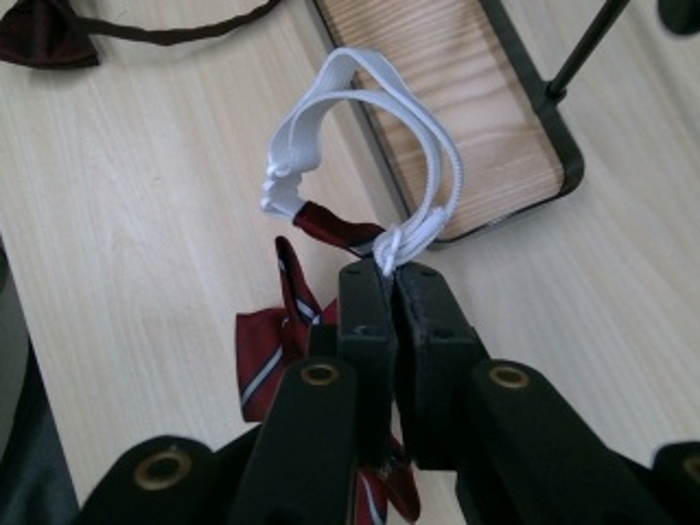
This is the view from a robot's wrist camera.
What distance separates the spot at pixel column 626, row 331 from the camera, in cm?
Approx. 27.2 cm
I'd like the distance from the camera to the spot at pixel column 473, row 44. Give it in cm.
Approx. 28.3 cm
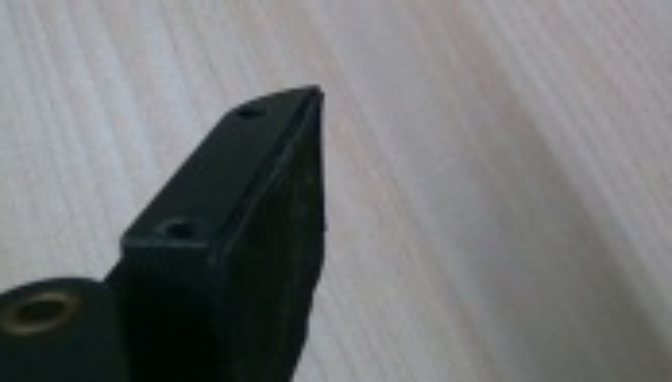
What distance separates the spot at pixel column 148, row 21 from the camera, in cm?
Approx. 18.5 cm
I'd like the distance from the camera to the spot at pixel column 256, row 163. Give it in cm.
Approx. 8.6 cm
